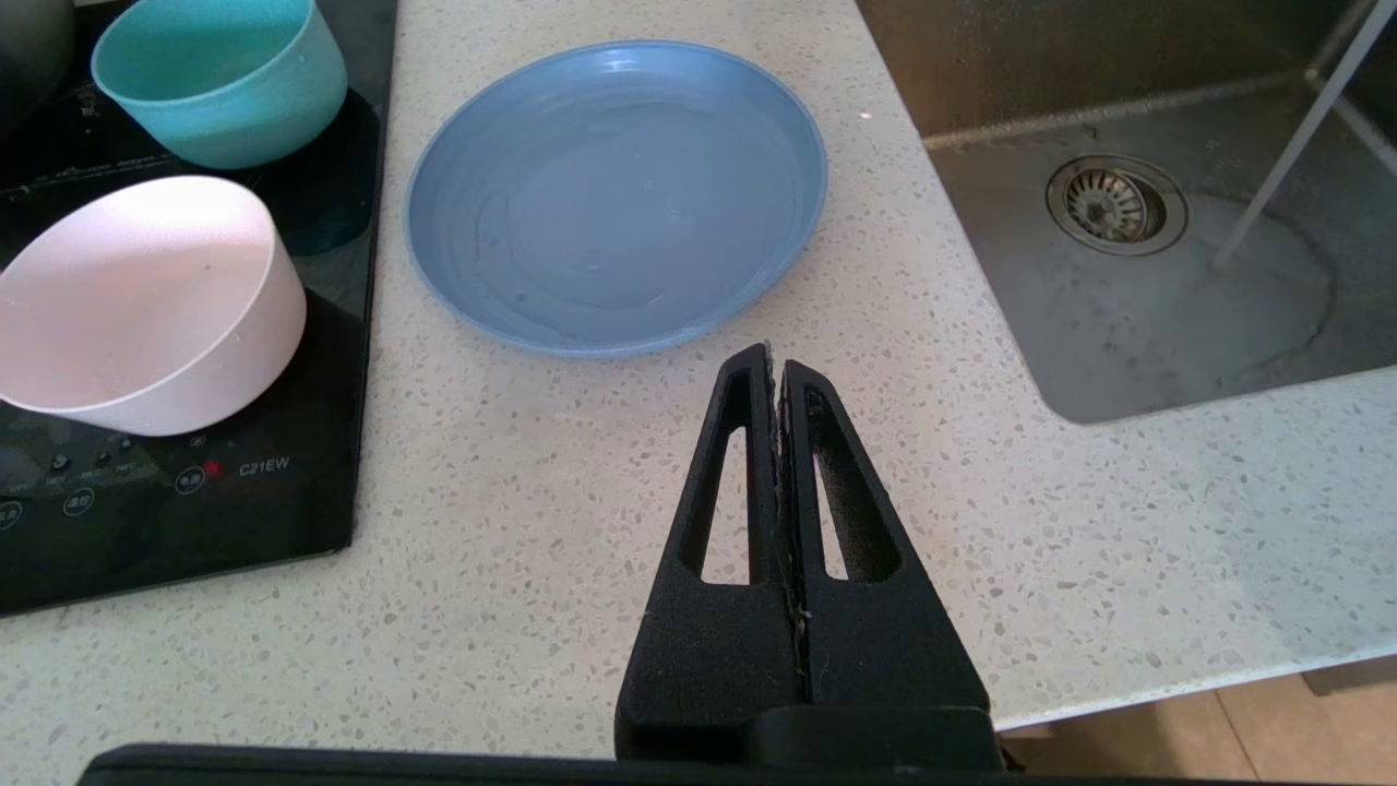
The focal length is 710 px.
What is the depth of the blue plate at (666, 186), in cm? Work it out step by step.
Actual span ≈ 19.8 cm
Edge pixels: (411, 251), (821, 148)
Apparent span = √((821 - 411)² + (251 - 148)²) = 423 px
Distance from the camera = focal length × actual span / apparent span = 710 × 19.8 / 423 = 33.2 cm
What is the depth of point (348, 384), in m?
0.313
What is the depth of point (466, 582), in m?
0.271
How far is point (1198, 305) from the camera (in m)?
0.572
